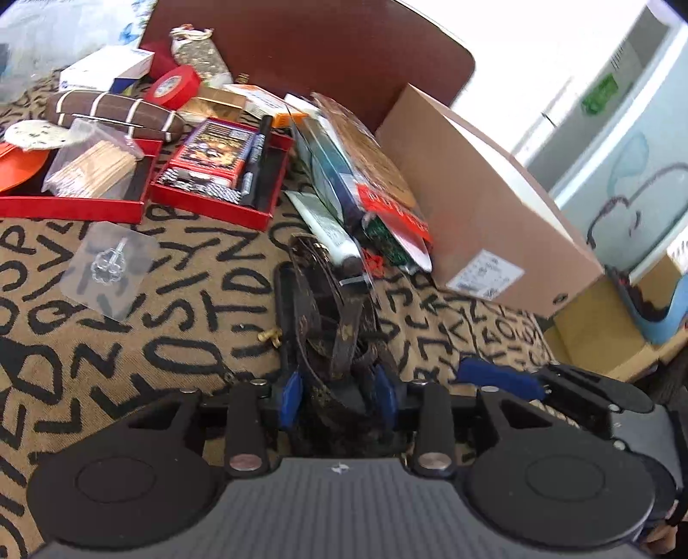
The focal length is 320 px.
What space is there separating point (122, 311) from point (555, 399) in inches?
10.42

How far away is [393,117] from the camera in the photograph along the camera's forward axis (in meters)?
0.423

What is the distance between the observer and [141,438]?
0.200 feet

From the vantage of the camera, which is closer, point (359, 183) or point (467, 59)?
point (359, 183)

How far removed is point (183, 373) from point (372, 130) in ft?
1.506

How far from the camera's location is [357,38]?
1.157 ft

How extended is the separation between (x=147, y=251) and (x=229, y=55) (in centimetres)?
36.9

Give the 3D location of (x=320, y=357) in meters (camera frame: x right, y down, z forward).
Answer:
(-0.009, 0.031, 0.150)

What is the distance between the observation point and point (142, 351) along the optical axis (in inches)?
5.49

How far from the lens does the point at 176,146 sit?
0.848 ft

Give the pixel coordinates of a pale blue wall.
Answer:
(624, 172)

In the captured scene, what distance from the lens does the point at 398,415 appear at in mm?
99

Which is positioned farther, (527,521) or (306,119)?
(306,119)

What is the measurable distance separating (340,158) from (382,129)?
206 mm

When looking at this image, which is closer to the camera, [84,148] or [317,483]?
[317,483]

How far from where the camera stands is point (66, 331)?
120 mm

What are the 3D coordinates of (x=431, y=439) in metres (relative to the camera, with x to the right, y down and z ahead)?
(0.022, 0.035, 0.069)

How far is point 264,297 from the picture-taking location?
209 mm
